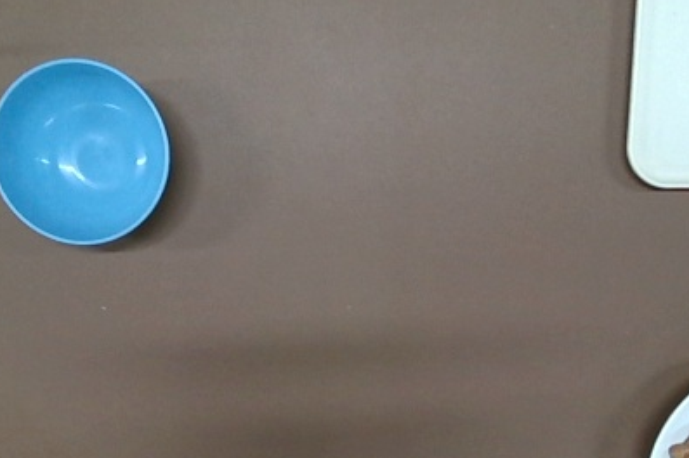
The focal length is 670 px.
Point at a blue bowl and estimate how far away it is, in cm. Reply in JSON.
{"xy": [80, 148], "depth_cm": 53.7}
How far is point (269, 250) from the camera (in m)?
0.559
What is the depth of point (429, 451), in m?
0.586
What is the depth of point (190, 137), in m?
0.545
